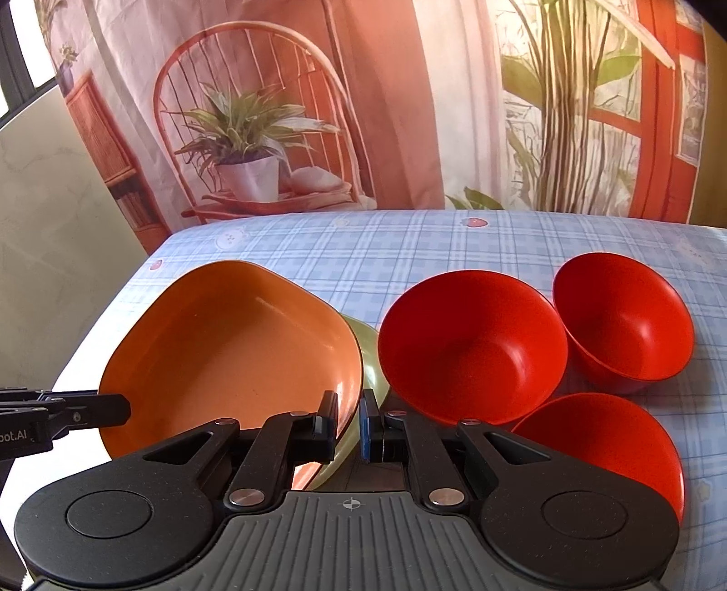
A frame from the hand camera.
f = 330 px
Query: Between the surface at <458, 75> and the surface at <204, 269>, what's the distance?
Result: 39.1cm
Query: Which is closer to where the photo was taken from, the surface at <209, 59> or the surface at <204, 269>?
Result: The surface at <204, 269>
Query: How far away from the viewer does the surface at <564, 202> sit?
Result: 40.9cm
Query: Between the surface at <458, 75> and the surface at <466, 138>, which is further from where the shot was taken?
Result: The surface at <466, 138>
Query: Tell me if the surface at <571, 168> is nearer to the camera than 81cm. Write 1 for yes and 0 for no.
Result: 1
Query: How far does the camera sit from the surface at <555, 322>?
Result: 19.3cm
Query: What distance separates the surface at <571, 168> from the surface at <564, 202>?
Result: 5.7cm
